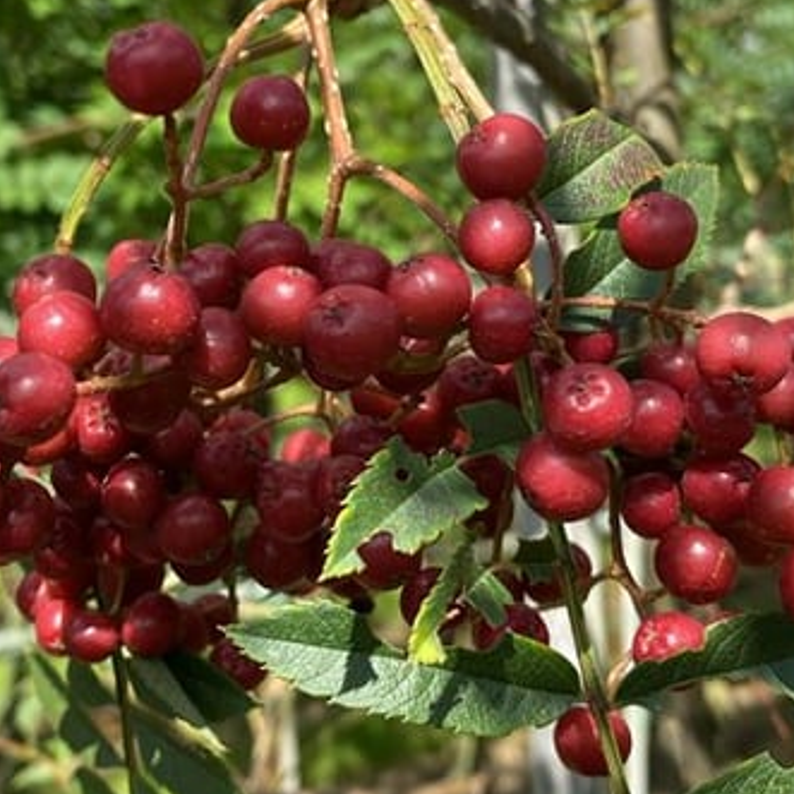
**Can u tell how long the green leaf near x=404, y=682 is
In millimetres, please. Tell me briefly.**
Best guess, 46 millimetres.

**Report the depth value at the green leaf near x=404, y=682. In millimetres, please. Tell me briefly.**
Around 250 millimetres.

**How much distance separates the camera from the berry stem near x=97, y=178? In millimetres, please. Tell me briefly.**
Roughly 271 millimetres.

